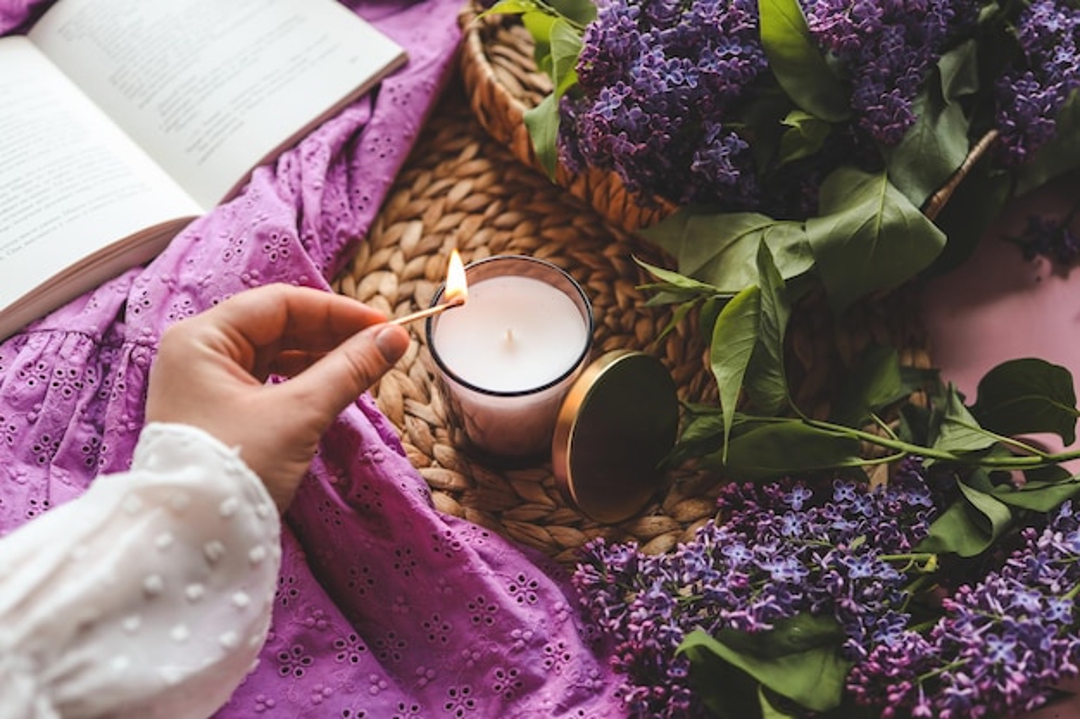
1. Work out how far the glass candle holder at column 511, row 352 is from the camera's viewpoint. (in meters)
0.761 m
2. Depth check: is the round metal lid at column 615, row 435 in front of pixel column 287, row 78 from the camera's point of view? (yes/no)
yes
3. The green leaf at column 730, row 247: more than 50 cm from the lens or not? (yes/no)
yes
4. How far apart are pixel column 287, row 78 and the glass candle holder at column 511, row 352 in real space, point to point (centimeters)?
22.2 cm
